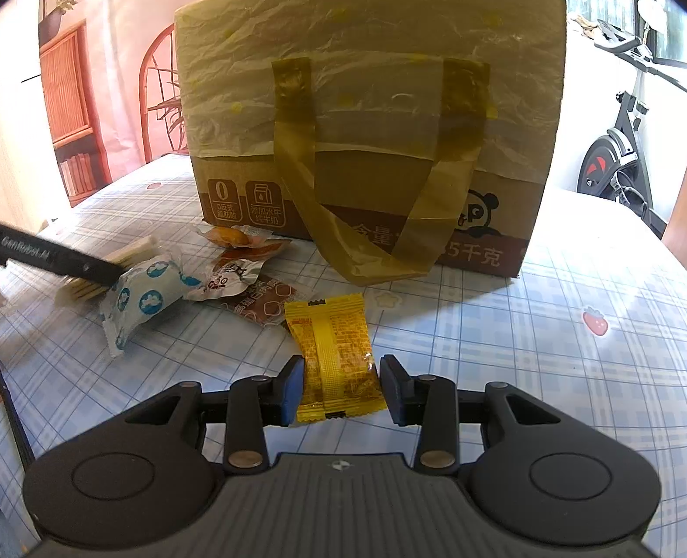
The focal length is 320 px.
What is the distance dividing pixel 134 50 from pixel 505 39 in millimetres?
707

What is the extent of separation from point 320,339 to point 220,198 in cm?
19.0

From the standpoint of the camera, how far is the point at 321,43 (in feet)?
0.539

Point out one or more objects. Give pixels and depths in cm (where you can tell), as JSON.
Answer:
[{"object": "orange-filled packet", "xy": [239, 237], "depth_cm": 25.9}, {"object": "yellow snack packet", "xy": [335, 357], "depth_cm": 14.0}, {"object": "brown packet", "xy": [261, 301], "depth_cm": 20.5}, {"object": "cardboard box", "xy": [370, 126], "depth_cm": 19.0}, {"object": "exercise bike", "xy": [623, 139]}]

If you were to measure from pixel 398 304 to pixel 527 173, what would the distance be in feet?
0.395

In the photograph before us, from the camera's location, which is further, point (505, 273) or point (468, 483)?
point (505, 273)

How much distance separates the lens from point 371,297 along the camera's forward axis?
0.214 m

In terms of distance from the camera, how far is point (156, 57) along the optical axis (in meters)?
0.469

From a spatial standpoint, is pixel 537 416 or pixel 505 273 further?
pixel 505 273

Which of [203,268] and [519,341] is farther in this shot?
[203,268]

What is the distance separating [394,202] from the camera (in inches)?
8.59

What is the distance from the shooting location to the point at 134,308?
0.572 feet

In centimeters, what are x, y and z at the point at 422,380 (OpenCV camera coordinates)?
(2.4, 3.1, 9.6)

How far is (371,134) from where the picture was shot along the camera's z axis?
0.193m

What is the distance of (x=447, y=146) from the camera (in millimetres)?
181

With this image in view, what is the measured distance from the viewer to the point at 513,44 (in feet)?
0.423

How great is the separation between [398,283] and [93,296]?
249mm

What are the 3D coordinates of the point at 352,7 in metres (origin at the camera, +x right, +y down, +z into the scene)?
(0.006, -0.162, 0.144)
